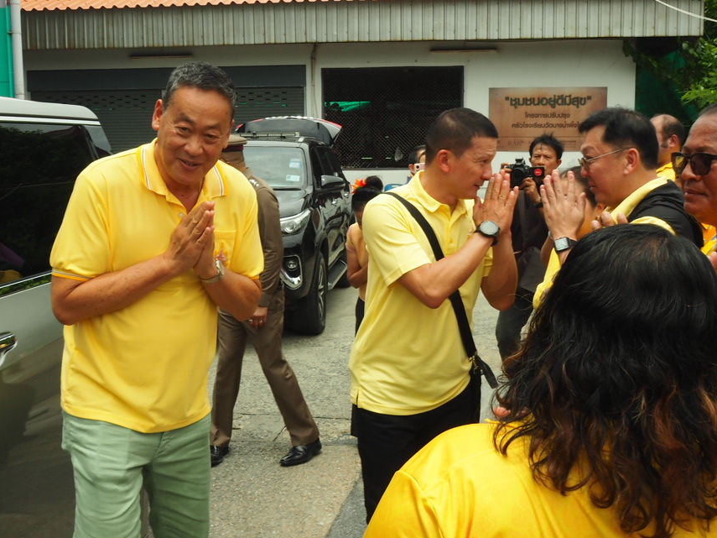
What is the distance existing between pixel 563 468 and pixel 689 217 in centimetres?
214

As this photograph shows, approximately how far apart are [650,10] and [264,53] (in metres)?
6.84

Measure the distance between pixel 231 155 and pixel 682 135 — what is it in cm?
330

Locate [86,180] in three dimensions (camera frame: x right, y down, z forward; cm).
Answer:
(-83, -27, 245)

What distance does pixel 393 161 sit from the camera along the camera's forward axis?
14.8 meters

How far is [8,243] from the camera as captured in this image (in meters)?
2.66

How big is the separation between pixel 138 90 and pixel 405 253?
44.8ft

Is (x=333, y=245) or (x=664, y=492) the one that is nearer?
(x=664, y=492)

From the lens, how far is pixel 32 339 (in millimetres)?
2586

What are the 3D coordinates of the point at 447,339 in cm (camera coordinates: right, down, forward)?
(33, 26, 298)

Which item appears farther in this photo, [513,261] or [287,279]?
[287,279]

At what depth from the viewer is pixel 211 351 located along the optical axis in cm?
272

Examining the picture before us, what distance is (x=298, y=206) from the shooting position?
7.96m

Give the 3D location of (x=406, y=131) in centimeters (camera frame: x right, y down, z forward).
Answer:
(90, -258, 1492)

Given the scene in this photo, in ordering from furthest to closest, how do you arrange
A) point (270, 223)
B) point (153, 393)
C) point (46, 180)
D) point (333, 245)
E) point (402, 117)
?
point (402, 117) > point (333, 245) > point (270, 223) > point (46, 180) > point (153, 393)

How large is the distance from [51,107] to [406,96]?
1228 centimetres

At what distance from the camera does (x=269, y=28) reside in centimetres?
1406

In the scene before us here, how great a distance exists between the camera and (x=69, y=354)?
251cm

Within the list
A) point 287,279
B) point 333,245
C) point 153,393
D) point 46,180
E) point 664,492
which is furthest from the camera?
point 333,245

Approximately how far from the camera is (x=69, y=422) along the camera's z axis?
2.46 m

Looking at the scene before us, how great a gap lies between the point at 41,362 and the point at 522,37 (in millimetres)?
12375

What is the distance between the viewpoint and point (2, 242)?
263 cm

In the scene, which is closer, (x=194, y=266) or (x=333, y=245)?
(x=194, y=266)
